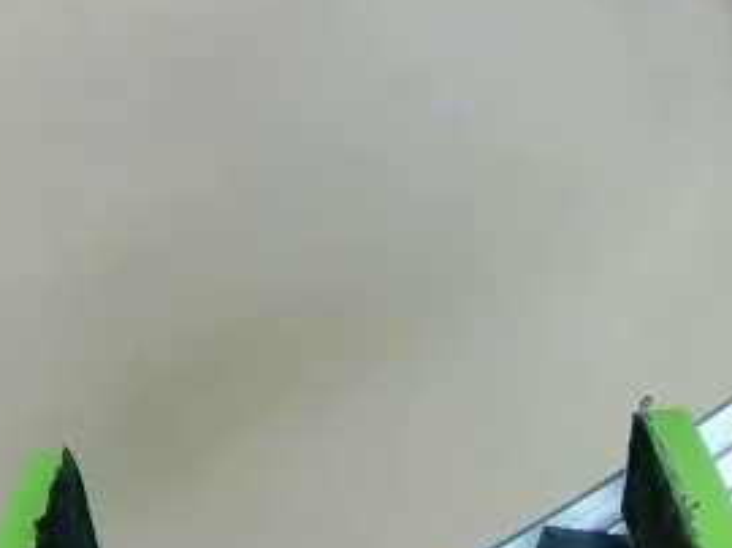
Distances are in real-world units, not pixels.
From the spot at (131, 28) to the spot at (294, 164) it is 7 cm.
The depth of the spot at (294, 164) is 34 cm.
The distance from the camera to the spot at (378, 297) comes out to 36 cm.
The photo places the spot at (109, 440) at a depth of 36 cm.
